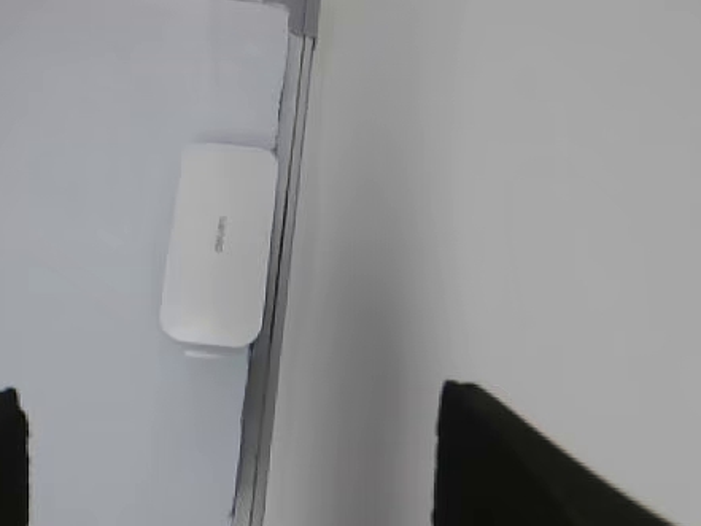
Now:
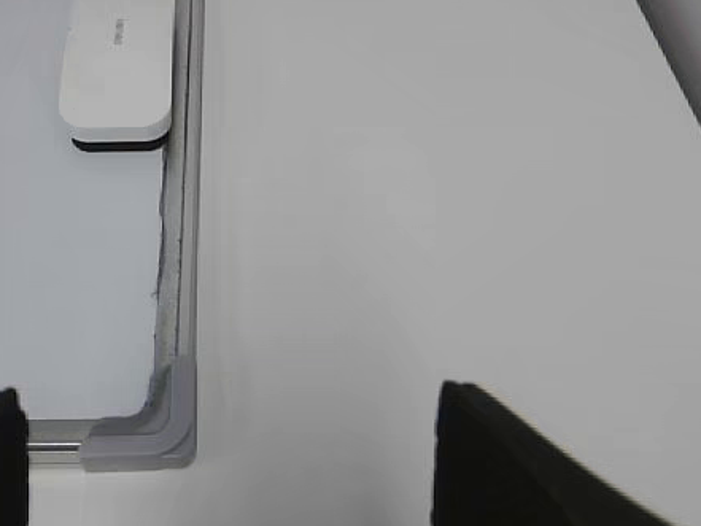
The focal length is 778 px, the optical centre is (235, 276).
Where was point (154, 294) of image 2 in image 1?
[230, 514]
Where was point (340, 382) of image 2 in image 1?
out of view
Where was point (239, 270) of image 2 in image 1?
[302, 488]
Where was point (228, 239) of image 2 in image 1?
[296, 452]
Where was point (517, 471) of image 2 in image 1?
on the gripper
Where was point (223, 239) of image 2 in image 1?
[292, 451]
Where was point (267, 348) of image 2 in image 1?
out of view
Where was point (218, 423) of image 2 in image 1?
out of view
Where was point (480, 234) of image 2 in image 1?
hidden
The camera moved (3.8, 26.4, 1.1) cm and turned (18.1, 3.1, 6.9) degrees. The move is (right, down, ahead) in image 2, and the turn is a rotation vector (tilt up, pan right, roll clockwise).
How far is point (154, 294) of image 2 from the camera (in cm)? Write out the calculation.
Same point in image 1: (230, 514)
Lens distortion: small
Without the rotation = (230, 514) rotated by (-18.1, -3.1, -6.9) degrees = (233, 824)
Parallax in y = 824 − 294 = 530 px
Pixels from centre = 824 − 276 = 548 px
Depth = (focal length × move down − pixels from centre × move ahead) ÷ parallax = (778 × 26.4 − 548 × 1.1) ÷ 530 = (20539.2 − 602.8) ÷ 530 = 19936.4 ÷ 530 = 37.6 cm
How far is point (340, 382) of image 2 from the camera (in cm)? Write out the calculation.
Same point in image 1: out of view, so can't triangulate
Depth ≈ 36.0 cm
